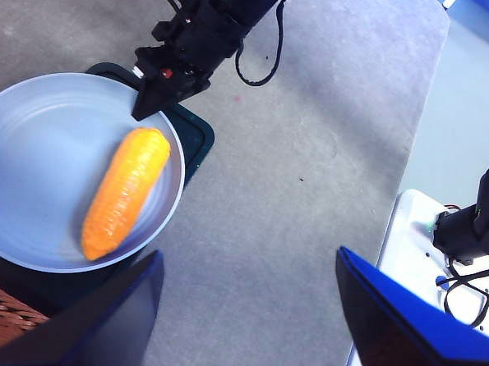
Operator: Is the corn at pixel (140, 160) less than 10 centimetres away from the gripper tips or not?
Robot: no
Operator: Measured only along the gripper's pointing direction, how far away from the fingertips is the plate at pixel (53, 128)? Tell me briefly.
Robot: I'd say 27.9 centimetres.
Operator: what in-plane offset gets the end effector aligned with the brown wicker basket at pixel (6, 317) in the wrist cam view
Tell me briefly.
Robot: 17.8 centimetres left and 12.4 centimetres down should do it.
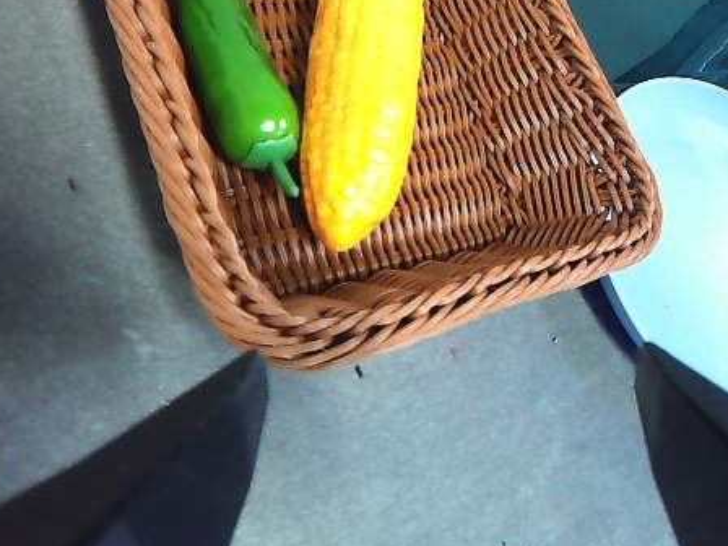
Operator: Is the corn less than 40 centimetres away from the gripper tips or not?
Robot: yes
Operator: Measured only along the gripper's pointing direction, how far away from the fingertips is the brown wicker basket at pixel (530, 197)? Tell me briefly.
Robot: I'd say 21.4 centimetres.
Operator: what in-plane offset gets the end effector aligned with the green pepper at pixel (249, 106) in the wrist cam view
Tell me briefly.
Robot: 7.5 centimetres left and 0.6 centimetres up should do it.
